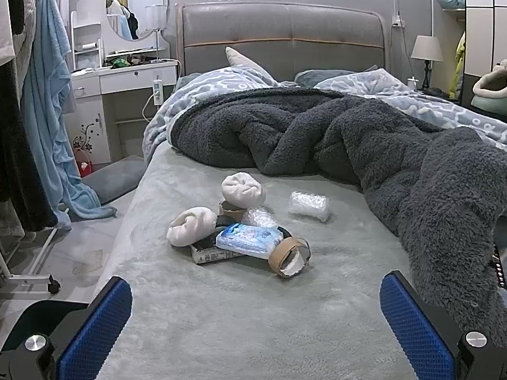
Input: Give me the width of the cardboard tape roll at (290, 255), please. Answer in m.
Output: 0.051
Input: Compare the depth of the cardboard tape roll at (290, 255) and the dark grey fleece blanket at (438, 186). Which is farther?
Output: cardboard tape roll
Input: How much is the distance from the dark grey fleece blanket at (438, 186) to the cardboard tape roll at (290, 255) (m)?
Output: 0.188
